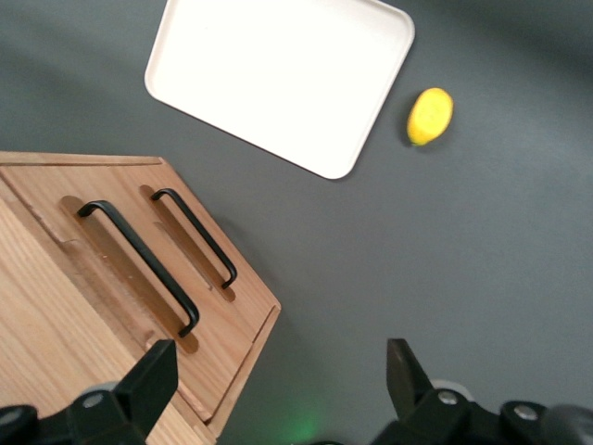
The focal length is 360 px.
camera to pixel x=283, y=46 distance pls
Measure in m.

0.565 m.

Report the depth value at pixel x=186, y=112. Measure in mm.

608 mm.

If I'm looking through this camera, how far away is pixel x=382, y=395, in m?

0.657 m.

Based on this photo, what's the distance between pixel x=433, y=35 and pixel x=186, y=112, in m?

0.412 m.

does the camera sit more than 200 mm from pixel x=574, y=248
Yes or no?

Yes.

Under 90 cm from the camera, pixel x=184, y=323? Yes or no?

Yes.

